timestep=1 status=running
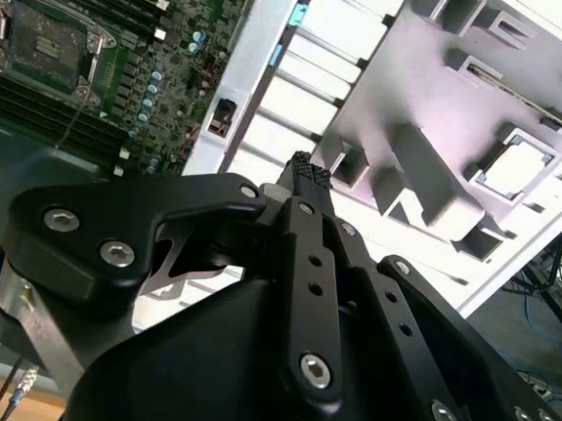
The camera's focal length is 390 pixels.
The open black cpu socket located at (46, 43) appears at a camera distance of 32 cm.
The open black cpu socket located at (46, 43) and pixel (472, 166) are 40 cm apart.
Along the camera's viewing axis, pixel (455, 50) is 33 cm out.
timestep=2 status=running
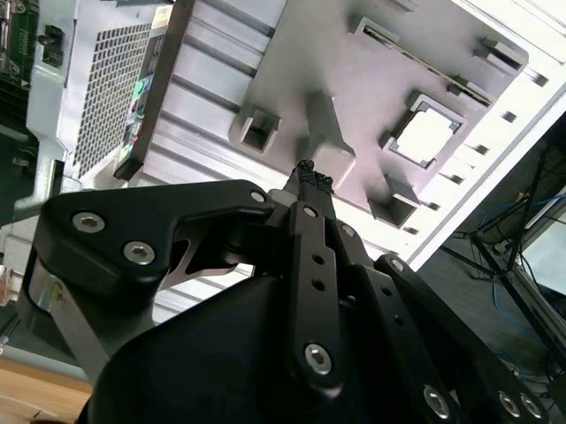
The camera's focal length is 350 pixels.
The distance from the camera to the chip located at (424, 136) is 34 cm.
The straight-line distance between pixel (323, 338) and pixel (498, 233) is 153 cm.
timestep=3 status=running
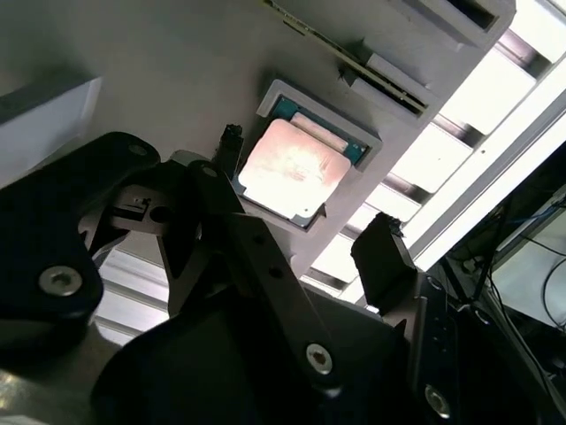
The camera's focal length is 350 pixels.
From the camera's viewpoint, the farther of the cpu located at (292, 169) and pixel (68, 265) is the cpu located at (292, 169).
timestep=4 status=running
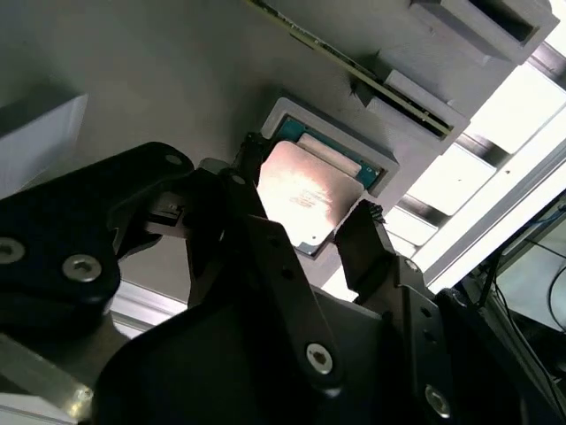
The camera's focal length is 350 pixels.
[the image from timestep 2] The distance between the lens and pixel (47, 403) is 86 cm.
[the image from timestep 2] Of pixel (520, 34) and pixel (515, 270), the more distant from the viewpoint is pixel (515, 270).
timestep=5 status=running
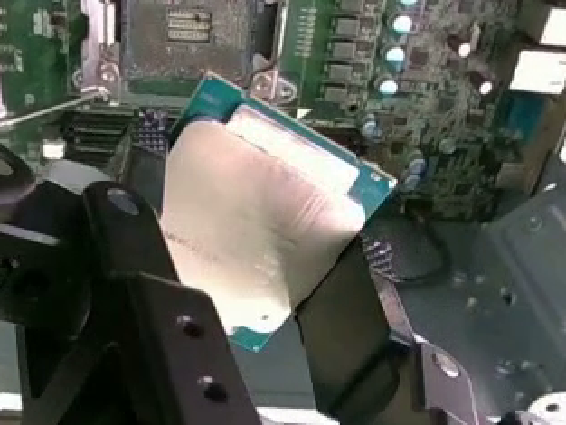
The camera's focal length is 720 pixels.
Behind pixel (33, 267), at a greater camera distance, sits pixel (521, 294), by 20 cm.
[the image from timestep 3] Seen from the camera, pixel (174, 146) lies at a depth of 17 cm.
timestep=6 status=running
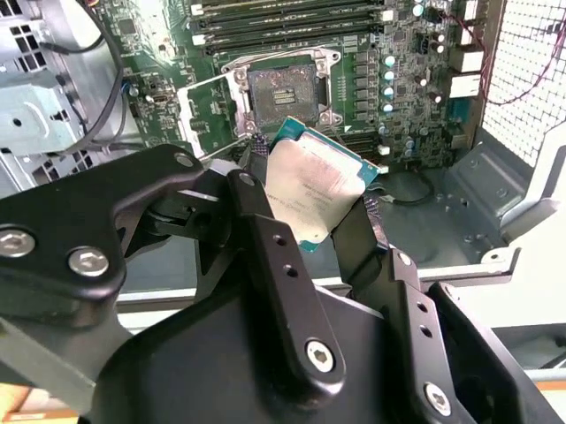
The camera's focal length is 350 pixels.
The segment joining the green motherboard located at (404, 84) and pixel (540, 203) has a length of 15 cm.
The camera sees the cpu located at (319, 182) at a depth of 14 cm.
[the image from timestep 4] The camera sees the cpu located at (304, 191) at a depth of 15 cm.
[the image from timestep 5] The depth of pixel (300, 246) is 15 cm.
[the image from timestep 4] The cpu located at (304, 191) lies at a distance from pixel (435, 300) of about 7 cm.
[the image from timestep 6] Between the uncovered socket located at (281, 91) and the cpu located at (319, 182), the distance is 19 cm.
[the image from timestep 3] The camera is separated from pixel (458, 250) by 121 cm.
